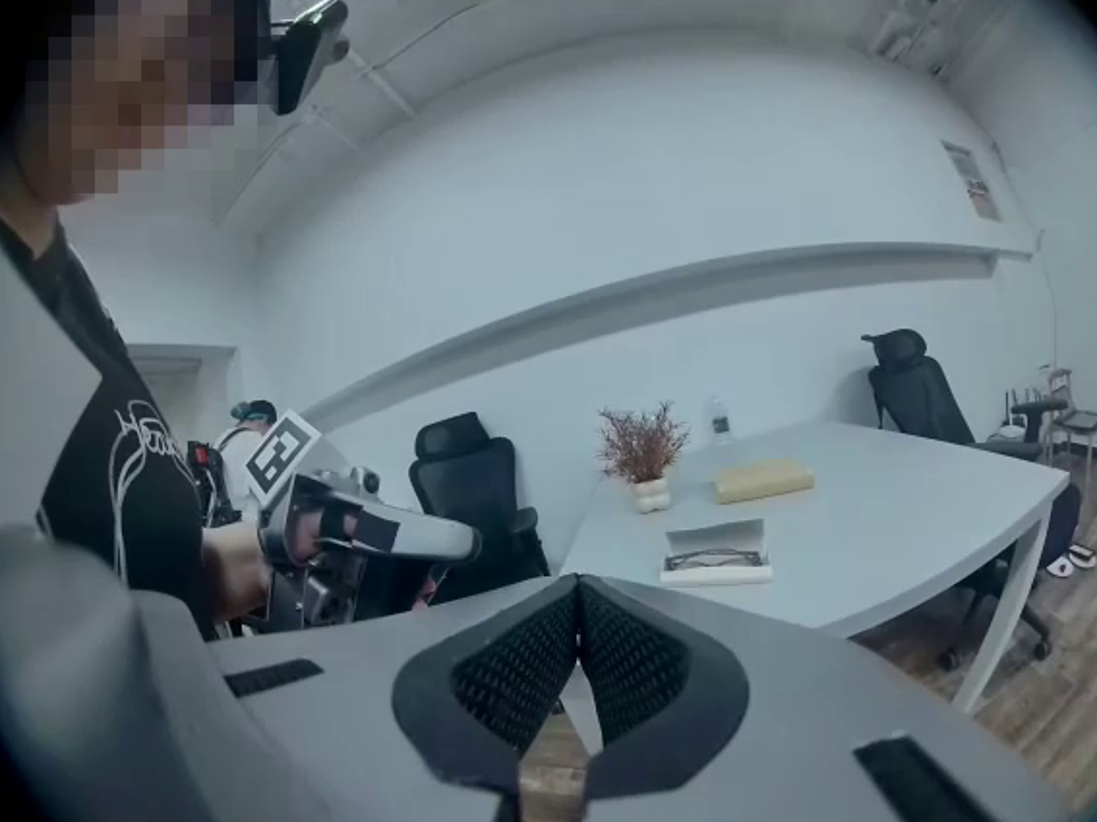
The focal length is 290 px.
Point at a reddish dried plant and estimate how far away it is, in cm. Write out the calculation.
Location: (641, 443)
Edges: (600, 448), (688, 439)
Span in the image = √((688 - 600)² + (448 - 439)²) = 88 px
Physical span ≈ 22.4 cm
Depth = focal length · physical span / span in the image = 290 · 22.4 / 88 = 73.8 cm
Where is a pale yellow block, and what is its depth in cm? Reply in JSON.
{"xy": [778, 474], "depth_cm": 60.6}
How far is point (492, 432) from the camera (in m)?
1.385
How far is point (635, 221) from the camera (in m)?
1.024
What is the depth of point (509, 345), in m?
1.321
